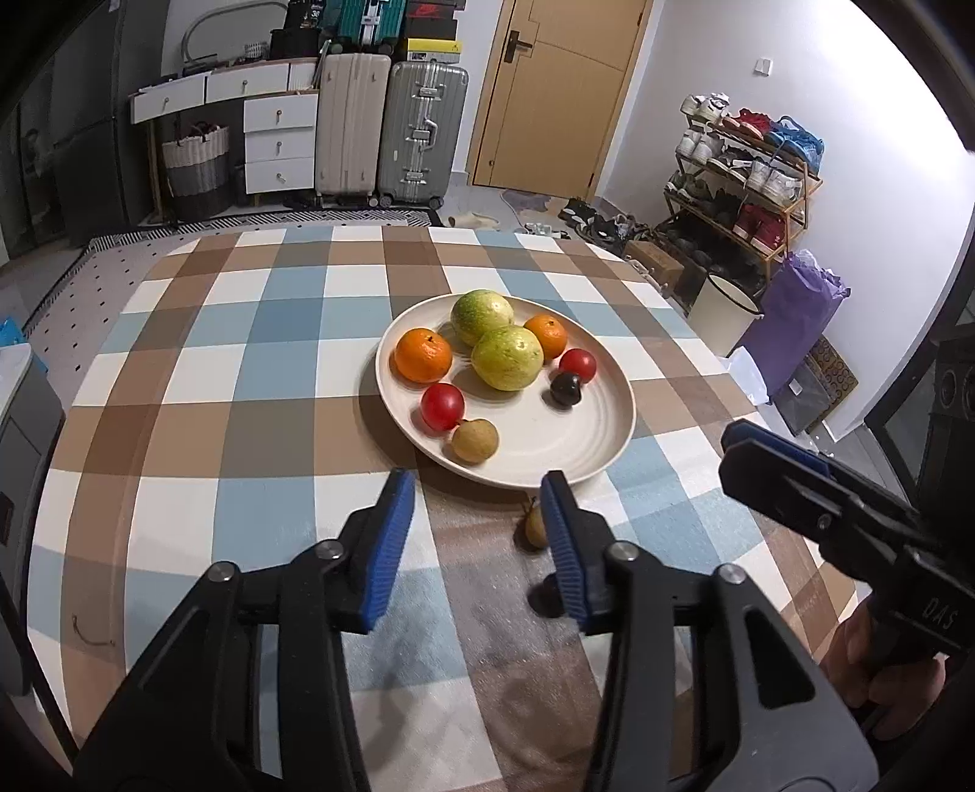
[request] From this photo, how wide is the yellow-green fruit at [475, 441]? Use cm.
[reply] 2.9
[request] how far away is the yellow-green fruit at [475, 441] from the camera in this shot
Use cm.
[reply] 22.5
[request] How distant is the yellow-green fruit at [475, 441] from the plate at [580, 441]? Use cm.
[reply] 9.1
